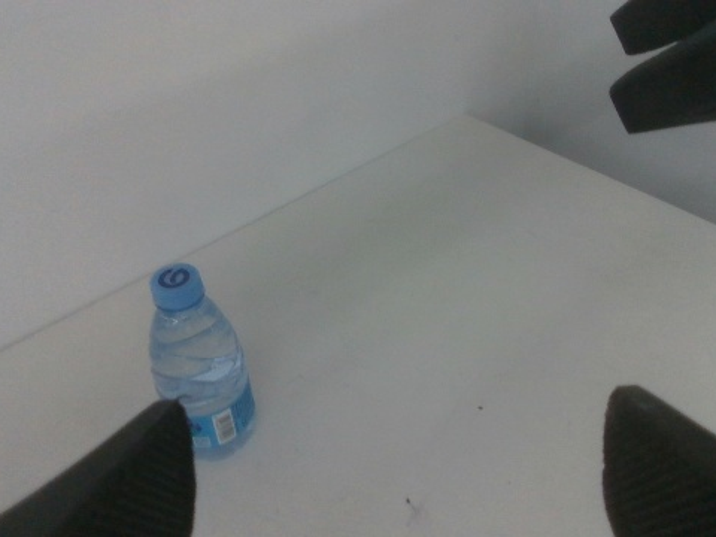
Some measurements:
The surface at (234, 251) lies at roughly 72.3cm from the camera.
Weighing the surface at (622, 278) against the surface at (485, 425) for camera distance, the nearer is the surface at (485, 425).
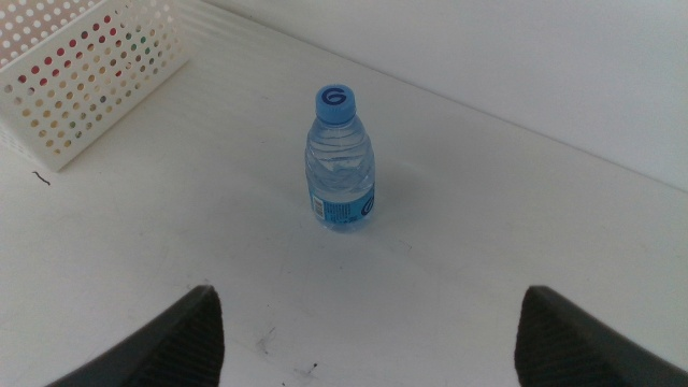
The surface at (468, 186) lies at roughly 52.3cm from the camera.
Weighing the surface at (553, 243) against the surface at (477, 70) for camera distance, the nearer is the surface at (553, 243).
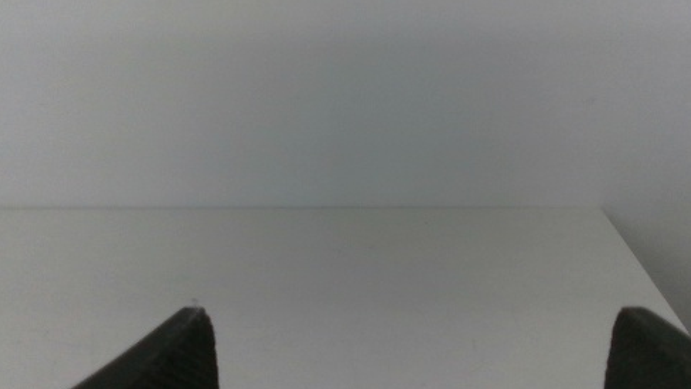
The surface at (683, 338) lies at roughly 9.9cm from the camera.
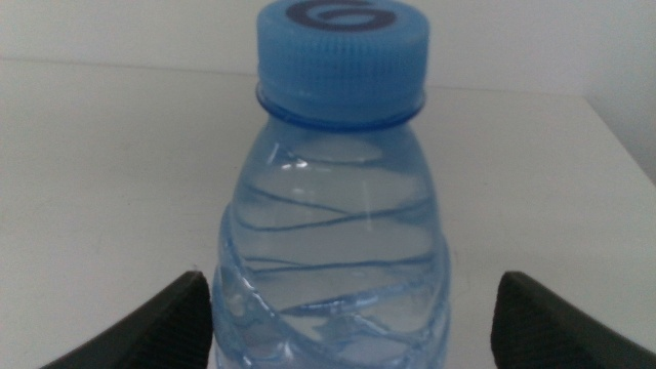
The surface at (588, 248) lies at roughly 27.5cm from the camera.
